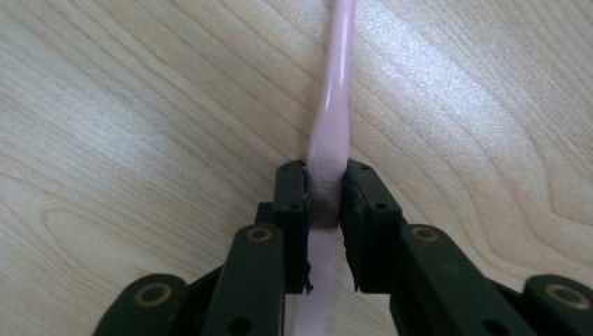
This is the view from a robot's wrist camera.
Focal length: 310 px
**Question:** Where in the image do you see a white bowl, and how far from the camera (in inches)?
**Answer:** This photo doesn't show any white bowl.

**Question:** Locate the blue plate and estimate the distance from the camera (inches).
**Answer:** I'd need a view that shows the blue plate, and this one doesn't.

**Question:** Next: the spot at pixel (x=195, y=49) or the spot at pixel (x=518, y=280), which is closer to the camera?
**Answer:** the spot at pixel (x=195, y=49)

